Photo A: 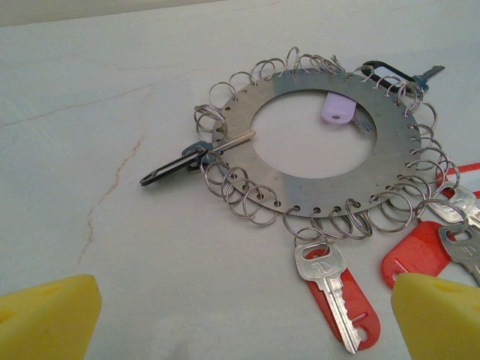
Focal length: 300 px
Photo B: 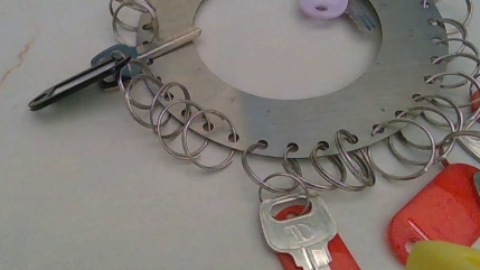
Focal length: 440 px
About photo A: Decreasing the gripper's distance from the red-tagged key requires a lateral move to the right.
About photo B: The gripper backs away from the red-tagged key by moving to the left.
